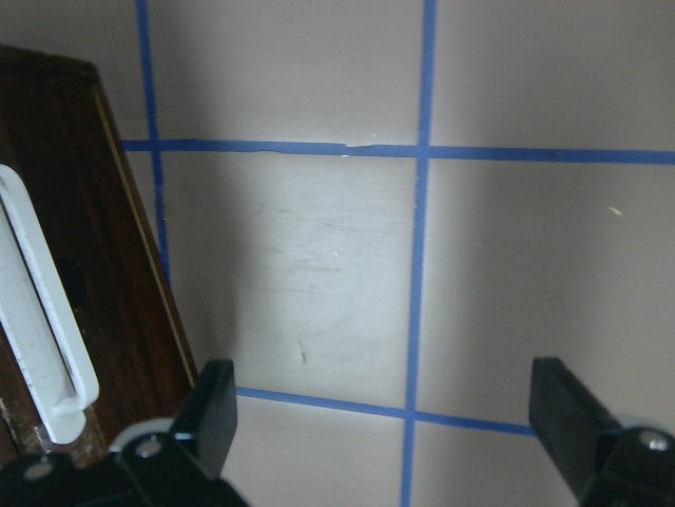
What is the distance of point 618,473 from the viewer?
0.088 meters

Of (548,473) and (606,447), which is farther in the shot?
(548,473)

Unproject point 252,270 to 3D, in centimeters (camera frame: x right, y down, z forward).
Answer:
(-8.5, 1.8, 45.0)

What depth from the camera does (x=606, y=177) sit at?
371mm

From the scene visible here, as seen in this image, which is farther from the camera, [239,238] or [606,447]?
[239,238]

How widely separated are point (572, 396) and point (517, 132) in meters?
0.296

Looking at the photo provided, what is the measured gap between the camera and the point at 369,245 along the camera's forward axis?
0.422 m

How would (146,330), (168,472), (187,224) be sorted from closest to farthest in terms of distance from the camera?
(168,472) → (146,330) → (187,224)

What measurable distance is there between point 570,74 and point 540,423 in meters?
0.304

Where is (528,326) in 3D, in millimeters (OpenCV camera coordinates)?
(152, 63, 411)

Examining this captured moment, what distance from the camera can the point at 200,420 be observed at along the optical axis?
112mm

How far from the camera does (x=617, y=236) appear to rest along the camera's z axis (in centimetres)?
37.9

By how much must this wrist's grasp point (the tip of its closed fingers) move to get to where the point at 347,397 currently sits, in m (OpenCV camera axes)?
(-0.010, 0.098, 0.304)

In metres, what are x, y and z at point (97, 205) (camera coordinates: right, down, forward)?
(-0.200, -0.037, 0.396)

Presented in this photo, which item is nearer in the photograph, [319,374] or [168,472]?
[168,472]

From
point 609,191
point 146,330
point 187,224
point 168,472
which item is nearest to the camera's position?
point 168,472

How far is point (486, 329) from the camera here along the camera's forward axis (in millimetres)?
419

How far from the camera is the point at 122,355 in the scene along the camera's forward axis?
1.282ft

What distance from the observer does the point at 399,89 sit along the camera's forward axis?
1.266 feet

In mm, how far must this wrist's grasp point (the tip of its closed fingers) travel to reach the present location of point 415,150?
268

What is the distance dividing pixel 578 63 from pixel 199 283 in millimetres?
363

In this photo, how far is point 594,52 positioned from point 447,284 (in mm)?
204

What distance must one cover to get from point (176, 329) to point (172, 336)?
0.034 ft

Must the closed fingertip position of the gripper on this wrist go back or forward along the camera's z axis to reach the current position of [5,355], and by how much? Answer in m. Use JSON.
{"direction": "forward", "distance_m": 0.135}

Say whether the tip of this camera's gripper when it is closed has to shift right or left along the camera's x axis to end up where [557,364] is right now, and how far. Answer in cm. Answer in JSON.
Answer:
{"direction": "right", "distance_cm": 4.7}

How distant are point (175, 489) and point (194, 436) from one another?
0.024 meters

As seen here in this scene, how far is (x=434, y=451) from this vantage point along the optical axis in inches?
18.06
